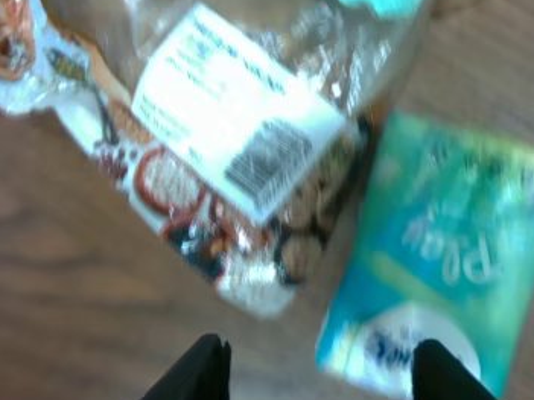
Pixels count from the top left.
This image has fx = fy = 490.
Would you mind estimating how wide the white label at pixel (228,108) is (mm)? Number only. 49
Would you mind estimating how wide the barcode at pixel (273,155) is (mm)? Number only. 15
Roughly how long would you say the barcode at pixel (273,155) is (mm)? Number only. 24
